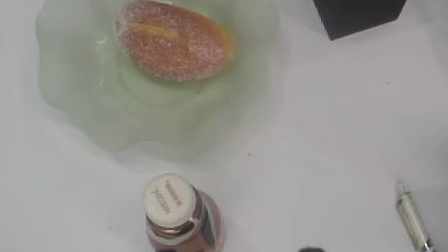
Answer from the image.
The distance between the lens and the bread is 49.7 cm.
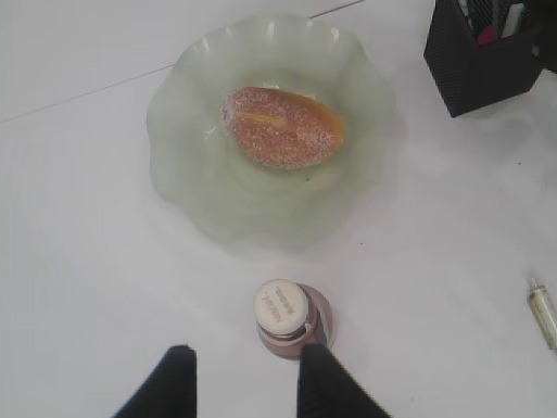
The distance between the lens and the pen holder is 42.4 cm.
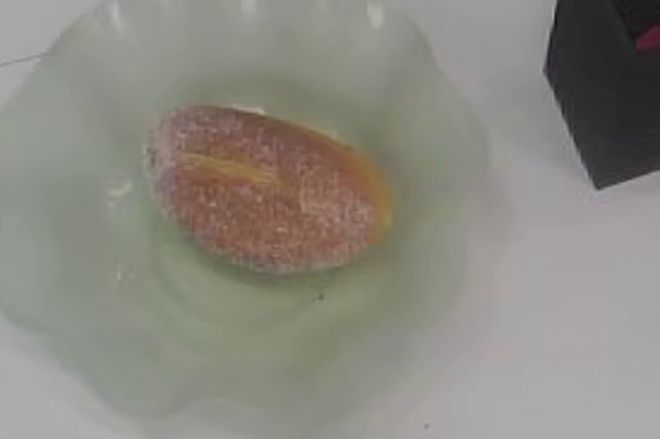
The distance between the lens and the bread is 49.6 cm.
